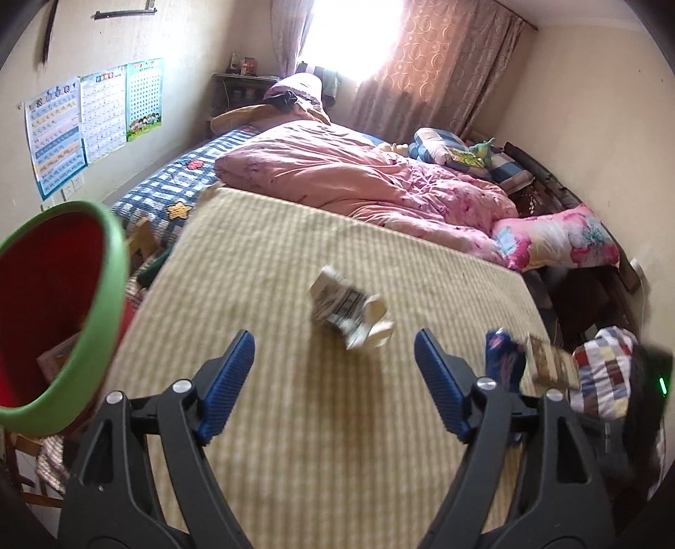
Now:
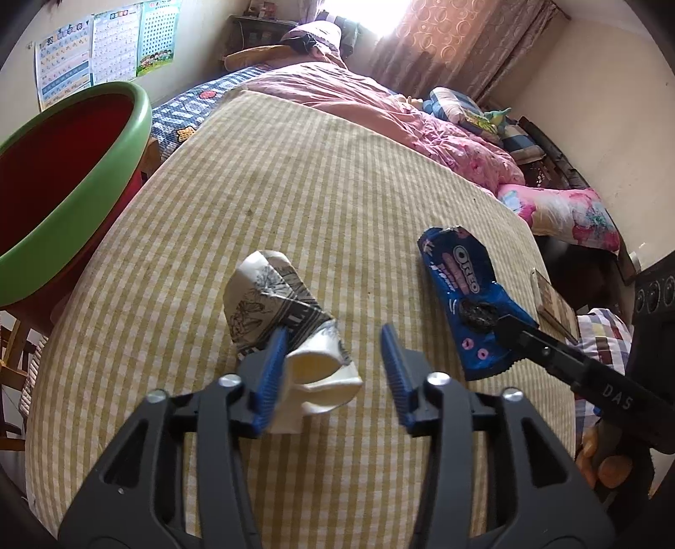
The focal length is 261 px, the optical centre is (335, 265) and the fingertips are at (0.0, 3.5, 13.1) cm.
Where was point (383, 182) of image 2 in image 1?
[364, 287]
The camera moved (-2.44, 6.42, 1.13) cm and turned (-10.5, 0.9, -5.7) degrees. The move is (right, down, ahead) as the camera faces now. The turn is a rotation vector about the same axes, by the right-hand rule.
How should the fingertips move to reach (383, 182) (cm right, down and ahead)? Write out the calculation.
In image 1: (364, 287)
Lens distortion: too large to triangulate
Depth by eye: about 26.4 cm
Right of the camera: about 5.1 cm
Down from the camera: about -8.8 cm
From the fingertips = (right, down, depth) - fingertips = (5.1, -8.8, 26.4) - (0.0, 3.5, 13.1) = (5.1, -12.3, 13.3) cm
Between the fingers? no
